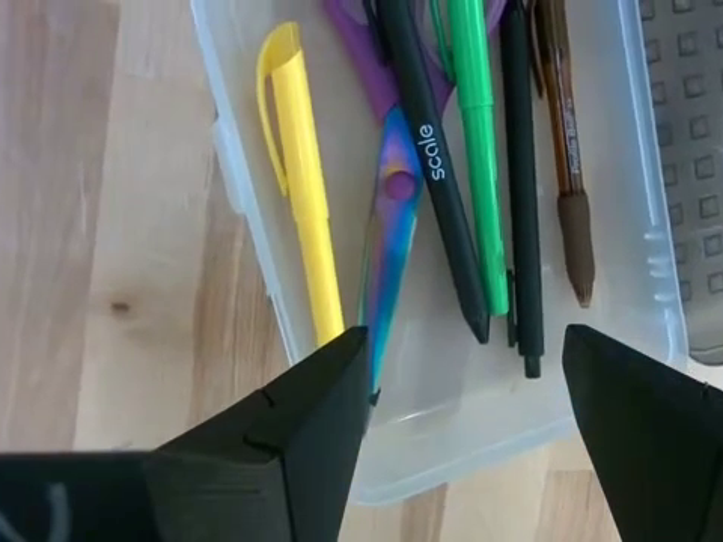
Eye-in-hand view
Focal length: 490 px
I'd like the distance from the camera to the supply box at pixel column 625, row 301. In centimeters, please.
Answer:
20.9 cm
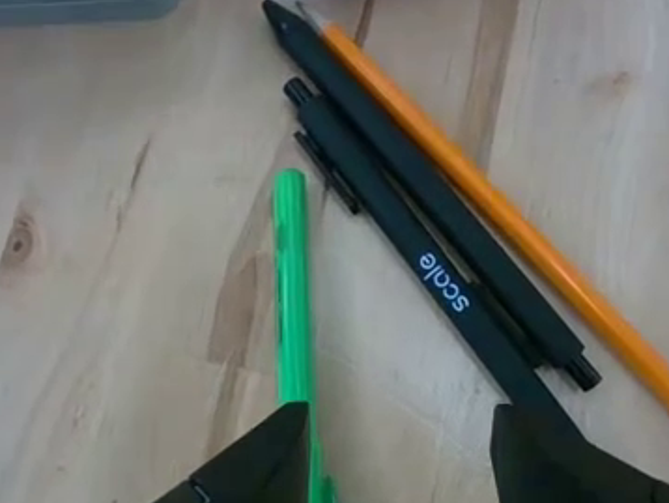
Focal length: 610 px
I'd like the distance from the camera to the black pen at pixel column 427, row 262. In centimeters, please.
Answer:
16.7 cm
